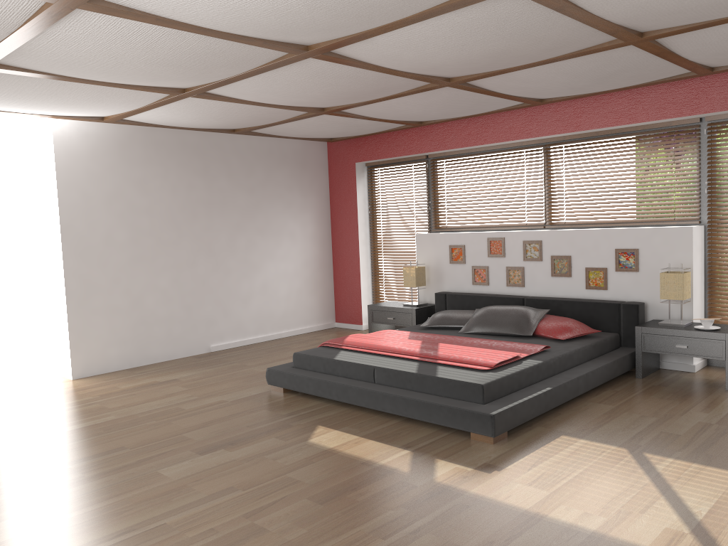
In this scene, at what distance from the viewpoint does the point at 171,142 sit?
658cm

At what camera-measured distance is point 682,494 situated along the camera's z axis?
2.97 m

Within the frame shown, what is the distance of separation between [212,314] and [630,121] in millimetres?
4621

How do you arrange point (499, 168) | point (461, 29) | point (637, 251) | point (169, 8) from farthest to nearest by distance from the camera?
point (499, 168)
point (637, 251)
point (461, 29)
point (169, 8)

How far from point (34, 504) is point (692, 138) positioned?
5442mm

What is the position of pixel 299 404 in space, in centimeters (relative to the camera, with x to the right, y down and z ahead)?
(-49, 99, 476)

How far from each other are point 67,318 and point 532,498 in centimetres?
461

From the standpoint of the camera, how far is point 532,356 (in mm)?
4643

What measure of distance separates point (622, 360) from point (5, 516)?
170 inches

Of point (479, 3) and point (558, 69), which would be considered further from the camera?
point (558, 69)

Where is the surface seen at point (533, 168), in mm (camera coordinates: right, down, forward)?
(1710, -1057, 6358)

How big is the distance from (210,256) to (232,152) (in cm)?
121

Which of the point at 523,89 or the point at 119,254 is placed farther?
the point at 119,254

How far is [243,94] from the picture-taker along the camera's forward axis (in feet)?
15.7

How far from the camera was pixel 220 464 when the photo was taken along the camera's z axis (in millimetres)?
3603

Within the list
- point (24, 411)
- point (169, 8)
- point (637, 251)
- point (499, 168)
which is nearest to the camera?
point (169, 8)

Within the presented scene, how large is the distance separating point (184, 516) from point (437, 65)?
3022mm

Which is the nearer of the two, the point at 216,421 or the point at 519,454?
the point at 519,454

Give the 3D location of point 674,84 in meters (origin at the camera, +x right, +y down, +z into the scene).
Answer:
(2.57, -1.56, 5.21)

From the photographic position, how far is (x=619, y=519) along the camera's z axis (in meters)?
2.75

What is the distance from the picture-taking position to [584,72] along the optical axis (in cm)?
447

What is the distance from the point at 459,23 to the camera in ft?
10.8

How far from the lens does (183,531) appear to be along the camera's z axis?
2.82m
